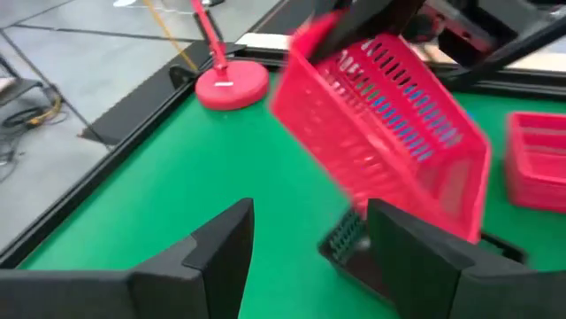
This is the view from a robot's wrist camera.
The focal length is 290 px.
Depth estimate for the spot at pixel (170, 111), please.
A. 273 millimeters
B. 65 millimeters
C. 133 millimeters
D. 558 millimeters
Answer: D
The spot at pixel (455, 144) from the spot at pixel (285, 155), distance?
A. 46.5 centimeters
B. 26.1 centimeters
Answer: B
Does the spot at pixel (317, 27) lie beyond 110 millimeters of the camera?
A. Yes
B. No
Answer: A
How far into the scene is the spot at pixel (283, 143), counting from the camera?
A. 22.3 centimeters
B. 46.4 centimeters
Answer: B
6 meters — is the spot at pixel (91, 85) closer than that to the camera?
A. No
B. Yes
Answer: B
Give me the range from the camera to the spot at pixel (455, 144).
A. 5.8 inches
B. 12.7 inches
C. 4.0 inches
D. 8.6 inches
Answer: D
